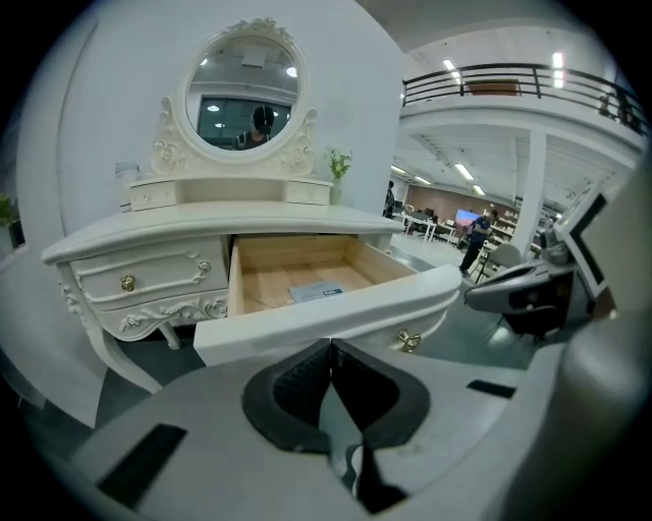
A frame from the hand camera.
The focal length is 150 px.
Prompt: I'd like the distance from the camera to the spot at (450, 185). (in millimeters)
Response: 4195 millimeters

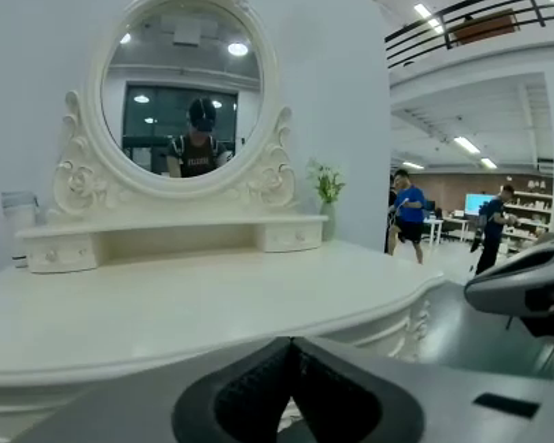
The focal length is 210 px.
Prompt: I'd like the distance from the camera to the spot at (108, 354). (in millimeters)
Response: 146 millimeters

